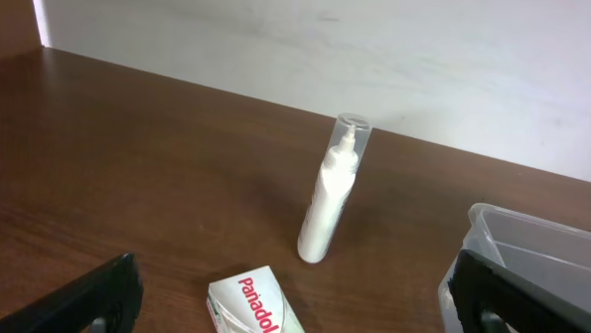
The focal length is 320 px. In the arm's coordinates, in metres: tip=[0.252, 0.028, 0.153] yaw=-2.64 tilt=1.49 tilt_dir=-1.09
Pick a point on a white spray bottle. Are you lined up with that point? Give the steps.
White spray bottle: at (353, 129)
Where the gripper would land if lowered vertically: below the picture
Gap right in the picture ≈ 0.049 m
Gap up in the picture ≈ 0.165 m
Picture right, in the arm's axes = (cos(yaw), sin(yaw)) = (cos(-2.64), sin(-2.64)) = (-0.877, -0.481)
Picture up, in the arm's axes = (-sin(yaw), cos(yaw)) = (0.481, -0.877)
Move = gap right * picture right + gap up * picture up = 0.049 * (-0.877, -0.481) + 0.165 * (0.481, -0.877) = (0.036, -0.168) m
New position = tip + move = (0.252, 0.028) + (0.036, -0.168) = (0.288, -0.140) m
Distance to move = sqrt(0.036^2 + (-0.168)^2) = 0.172 m
Lined up (within 0.02 m)? 0.172 >= 0.02, so no
